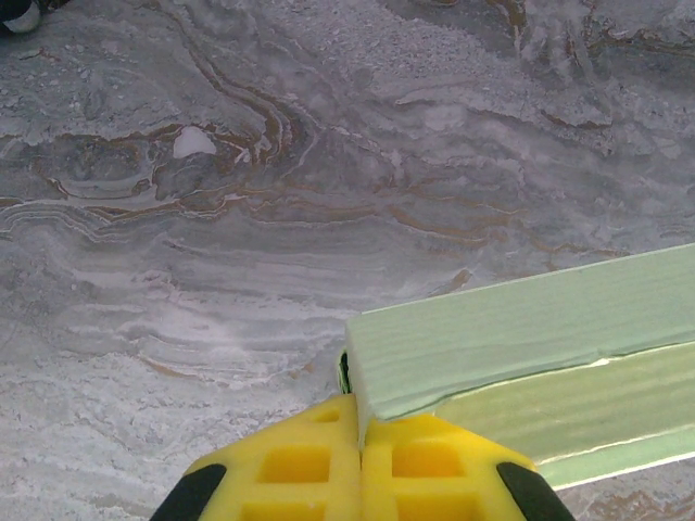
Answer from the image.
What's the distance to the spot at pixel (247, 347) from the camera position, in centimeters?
19.5
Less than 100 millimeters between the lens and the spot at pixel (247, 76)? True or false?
False
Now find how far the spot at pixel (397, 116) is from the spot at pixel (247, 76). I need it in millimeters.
85
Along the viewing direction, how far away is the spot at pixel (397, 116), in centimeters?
22.8
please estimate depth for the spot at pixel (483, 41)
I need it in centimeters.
24.3
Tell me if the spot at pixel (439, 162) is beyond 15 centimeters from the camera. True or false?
True
